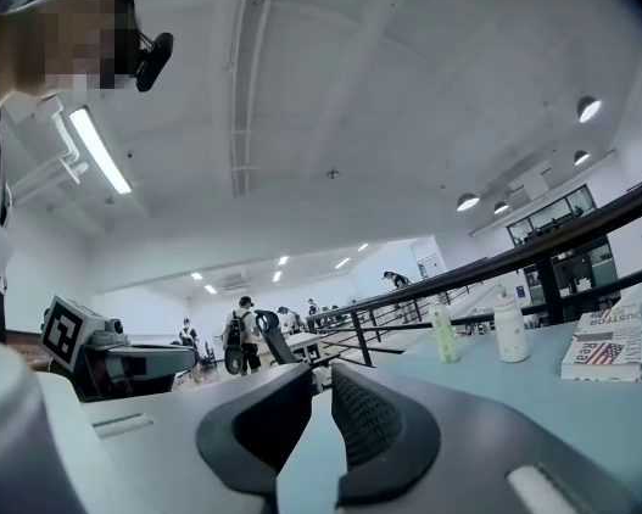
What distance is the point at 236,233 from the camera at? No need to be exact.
3.1 m
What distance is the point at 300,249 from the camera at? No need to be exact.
3.5 m
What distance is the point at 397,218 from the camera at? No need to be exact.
4.4 m
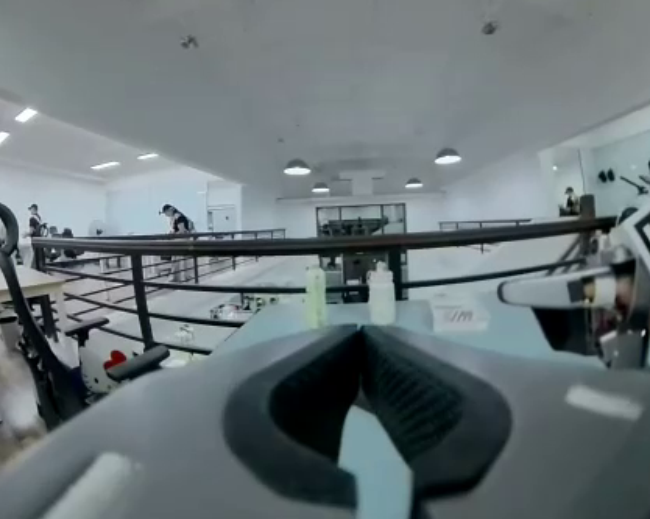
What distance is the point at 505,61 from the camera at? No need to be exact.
2.2 m
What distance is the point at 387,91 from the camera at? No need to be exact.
3.5 m
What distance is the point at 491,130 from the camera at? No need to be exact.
3.8 m
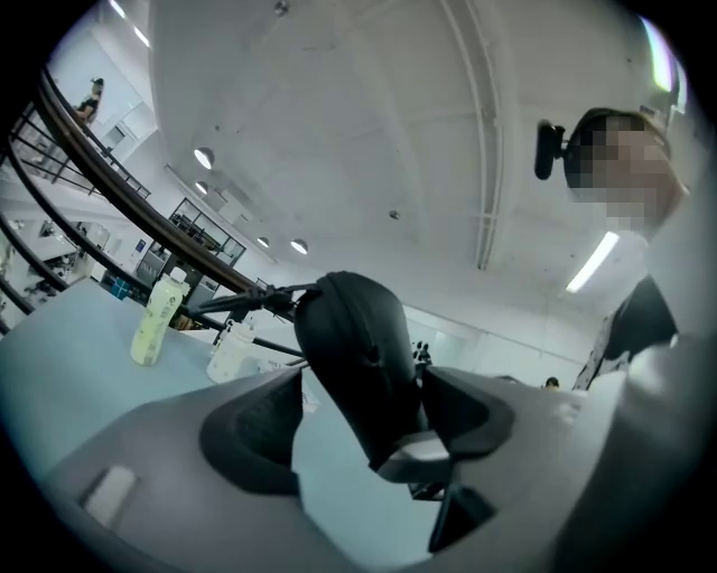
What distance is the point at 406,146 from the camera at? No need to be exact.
2.1 m
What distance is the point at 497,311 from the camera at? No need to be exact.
2.7 m
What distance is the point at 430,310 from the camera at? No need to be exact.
3.4 m
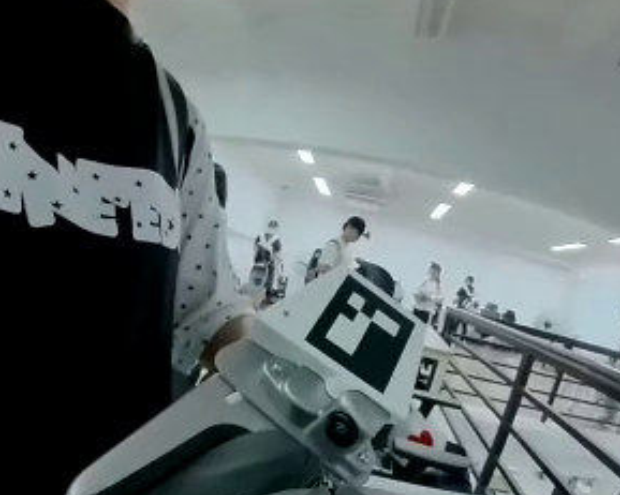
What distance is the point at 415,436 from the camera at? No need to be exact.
1.0 m
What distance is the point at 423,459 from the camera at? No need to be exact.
0.8 m
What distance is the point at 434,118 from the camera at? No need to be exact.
2.9 m
